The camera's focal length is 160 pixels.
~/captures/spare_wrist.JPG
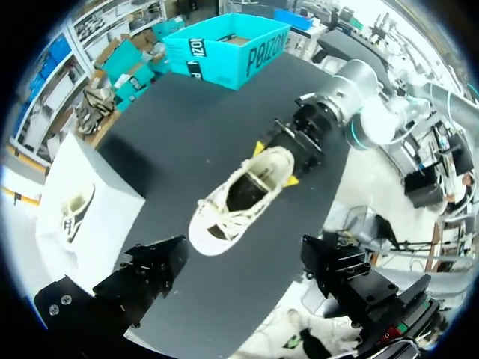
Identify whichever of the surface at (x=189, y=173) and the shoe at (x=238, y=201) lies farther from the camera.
surface at (x=189, y=173)
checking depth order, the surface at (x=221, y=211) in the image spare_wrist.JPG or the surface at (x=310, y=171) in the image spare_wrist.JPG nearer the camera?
surface at (x=221, y=211) in the image spare_wrist.JPG
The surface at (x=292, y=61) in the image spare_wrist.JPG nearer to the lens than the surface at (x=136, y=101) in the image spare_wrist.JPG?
no
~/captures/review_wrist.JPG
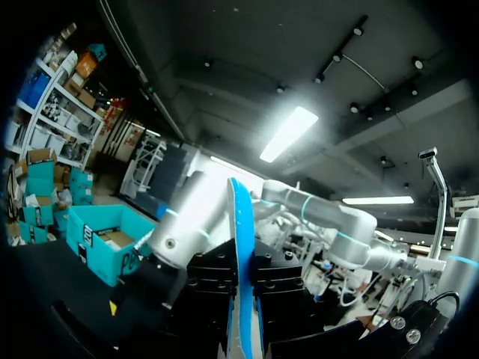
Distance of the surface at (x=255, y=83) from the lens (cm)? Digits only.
220.9
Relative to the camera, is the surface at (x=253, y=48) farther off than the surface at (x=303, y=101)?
no
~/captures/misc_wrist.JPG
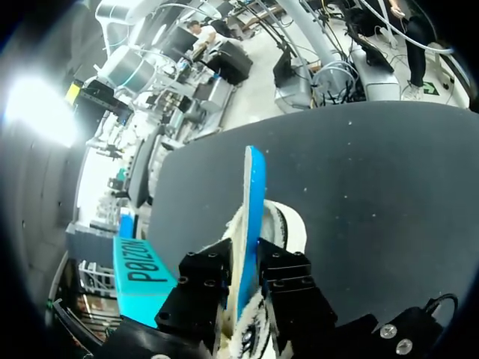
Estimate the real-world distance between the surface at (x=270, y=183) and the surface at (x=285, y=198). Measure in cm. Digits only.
3.1
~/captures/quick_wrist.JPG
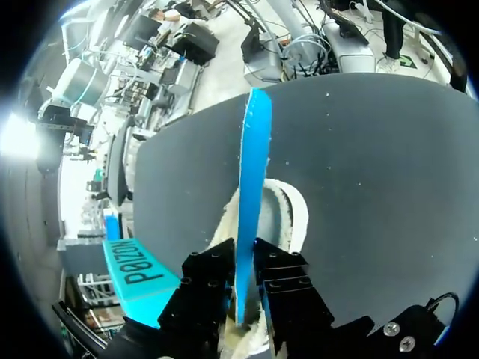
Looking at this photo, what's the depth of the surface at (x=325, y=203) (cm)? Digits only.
15.0
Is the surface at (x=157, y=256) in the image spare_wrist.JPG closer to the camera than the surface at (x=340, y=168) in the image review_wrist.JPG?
yes
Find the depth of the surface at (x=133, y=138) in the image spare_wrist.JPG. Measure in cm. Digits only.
35.6
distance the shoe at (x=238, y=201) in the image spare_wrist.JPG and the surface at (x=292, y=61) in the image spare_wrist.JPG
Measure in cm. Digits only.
64.0
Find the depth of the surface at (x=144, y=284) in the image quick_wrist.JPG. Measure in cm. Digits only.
24.4
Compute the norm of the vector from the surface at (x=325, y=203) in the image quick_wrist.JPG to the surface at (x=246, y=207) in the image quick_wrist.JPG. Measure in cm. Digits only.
10.5
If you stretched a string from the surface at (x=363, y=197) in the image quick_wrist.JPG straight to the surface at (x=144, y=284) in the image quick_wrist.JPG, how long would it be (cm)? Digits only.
41.4
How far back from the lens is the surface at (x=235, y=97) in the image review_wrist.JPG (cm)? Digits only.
271.0
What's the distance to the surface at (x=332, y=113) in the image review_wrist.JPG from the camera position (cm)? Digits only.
202.7
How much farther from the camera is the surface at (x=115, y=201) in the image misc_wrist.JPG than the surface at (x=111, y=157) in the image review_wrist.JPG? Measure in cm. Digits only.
51.9
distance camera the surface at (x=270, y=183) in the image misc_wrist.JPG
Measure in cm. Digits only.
21.4
